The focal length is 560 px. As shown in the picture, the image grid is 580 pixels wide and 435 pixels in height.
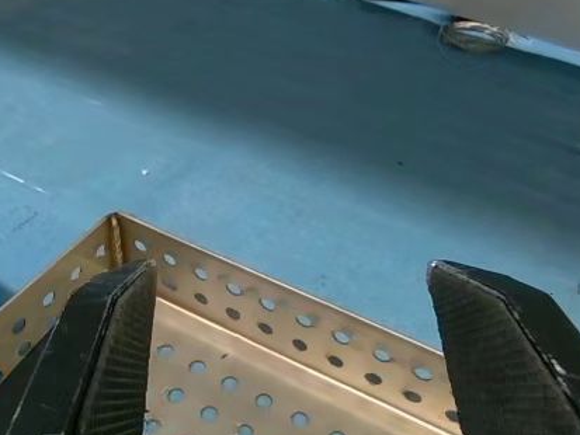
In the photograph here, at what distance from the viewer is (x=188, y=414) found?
0.640 ft

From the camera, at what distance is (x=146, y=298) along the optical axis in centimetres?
9.3

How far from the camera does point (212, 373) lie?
0.687ft

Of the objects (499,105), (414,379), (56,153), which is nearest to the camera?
(414,379)

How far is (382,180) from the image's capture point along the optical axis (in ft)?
1.032

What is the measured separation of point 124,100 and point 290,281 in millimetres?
182

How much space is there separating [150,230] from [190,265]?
21mm

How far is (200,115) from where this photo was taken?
1.138ft

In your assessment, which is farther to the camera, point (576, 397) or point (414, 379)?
point (414, 379)

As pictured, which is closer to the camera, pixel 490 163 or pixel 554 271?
pixel 554 271

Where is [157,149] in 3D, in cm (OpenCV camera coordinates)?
(-7.6, -3.9, 31.4)

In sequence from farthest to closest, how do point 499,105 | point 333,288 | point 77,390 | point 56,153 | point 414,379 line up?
point 499,105 > point 56,153 > point 333,288 > point 414,379 > point 77,390

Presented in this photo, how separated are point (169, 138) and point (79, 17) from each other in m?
0.197

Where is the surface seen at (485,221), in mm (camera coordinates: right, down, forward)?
(99, 2, 297)

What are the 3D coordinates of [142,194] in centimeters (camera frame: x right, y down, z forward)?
(-7.7, -1.2, 28.3)

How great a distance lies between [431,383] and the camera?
200 mm

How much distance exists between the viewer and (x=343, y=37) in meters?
0.454

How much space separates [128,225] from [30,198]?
0.098 metres

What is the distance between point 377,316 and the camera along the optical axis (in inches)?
9.36

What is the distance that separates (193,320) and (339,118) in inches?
7.23

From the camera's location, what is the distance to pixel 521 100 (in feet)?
1.318

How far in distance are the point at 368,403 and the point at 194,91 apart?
239mm

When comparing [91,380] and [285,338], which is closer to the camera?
[91,380]
